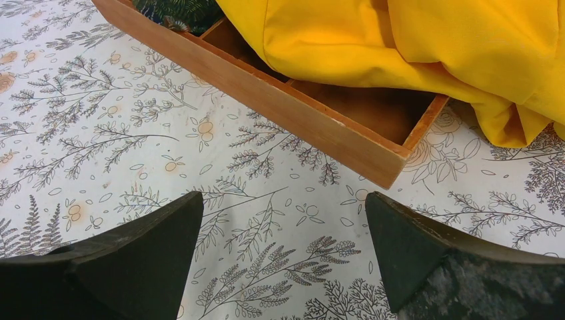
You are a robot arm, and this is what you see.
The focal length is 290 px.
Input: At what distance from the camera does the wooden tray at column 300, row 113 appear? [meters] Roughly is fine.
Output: Approx. 0.20 meters.
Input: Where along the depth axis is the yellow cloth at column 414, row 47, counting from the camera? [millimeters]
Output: Approx. 159 millimeters.
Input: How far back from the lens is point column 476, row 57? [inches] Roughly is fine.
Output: Approx. 5 inches.
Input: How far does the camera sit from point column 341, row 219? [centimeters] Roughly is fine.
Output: Approx. 20 centimeters.
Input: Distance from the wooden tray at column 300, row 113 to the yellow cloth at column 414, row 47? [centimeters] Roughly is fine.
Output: Approx. 8 centimeters.
